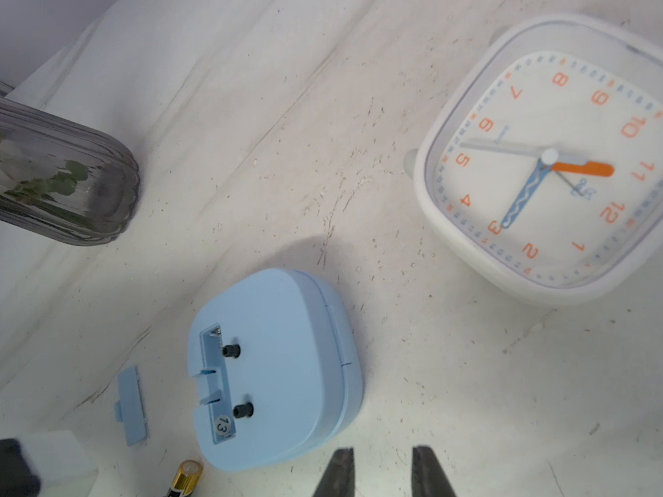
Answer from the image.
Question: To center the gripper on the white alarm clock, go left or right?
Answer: Right

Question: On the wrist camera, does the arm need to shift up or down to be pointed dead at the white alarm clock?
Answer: Up

